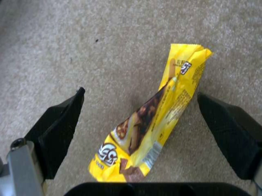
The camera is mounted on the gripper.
<question>What distance is the spot at [186, 143] from the camera at, in cm? Roughly is fine. Say it as you would aloud.</question>
<answer>nineteen centimetres</answer>
<question>What distance is the spot at [91, 50] from the camera at, in cm? Roughly is fine. Say it as you would aloud.</question>
<answer>twenty-three centimetres</answer>
<question>What distance is the spot at [47, 171] from the camera at, in cm? Roughly is fine. Say it as you would aloud.</question>
<answer>eight centimetres</answer>
